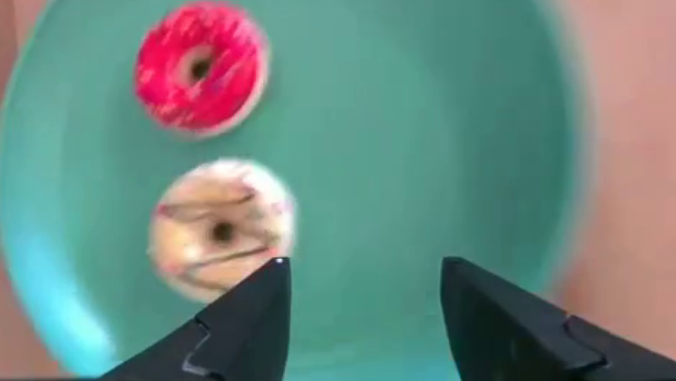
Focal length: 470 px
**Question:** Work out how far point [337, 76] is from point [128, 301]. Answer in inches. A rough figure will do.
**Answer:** Around 4 inches

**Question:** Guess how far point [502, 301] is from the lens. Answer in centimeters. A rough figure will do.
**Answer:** Around 8 centimeters

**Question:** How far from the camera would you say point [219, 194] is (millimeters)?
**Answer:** Around 155 millimeters

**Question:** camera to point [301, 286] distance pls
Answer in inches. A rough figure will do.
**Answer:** Around 6 inches

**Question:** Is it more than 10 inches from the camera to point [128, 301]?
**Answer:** Nope

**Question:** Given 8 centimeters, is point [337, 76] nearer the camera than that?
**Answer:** Nope

